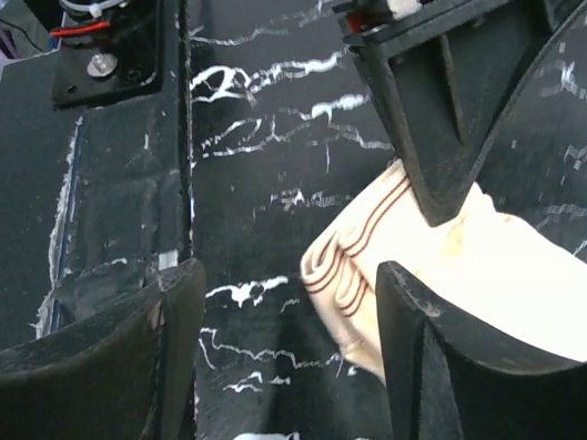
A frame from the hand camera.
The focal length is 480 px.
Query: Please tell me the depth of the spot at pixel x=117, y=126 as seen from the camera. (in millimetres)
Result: 290 mm.
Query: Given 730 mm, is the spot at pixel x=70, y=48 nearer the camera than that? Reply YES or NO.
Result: YES.
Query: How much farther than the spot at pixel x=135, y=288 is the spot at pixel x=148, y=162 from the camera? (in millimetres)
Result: 37 mm.
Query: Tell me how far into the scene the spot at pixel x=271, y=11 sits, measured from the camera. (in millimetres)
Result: 309 mm.
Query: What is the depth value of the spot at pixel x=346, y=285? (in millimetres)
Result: 190 mm.
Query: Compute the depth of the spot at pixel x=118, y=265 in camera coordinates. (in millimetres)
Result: 243 mm.
